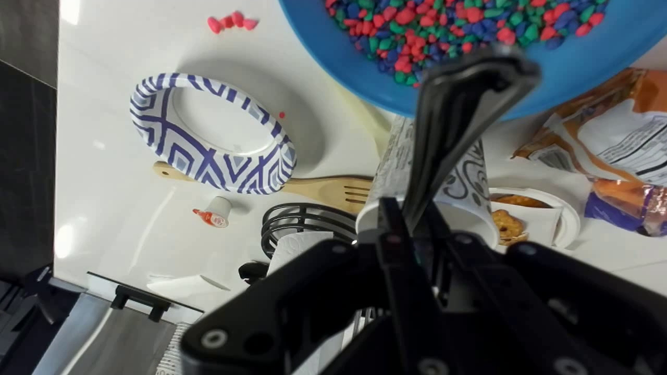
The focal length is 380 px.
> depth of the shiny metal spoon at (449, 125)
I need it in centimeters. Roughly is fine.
12
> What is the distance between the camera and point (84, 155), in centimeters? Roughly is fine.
49
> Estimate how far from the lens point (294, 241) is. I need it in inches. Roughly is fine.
18
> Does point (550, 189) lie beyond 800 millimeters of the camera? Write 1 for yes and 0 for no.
0
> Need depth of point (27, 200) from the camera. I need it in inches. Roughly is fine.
110
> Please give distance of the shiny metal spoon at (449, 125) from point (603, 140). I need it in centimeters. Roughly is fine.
16
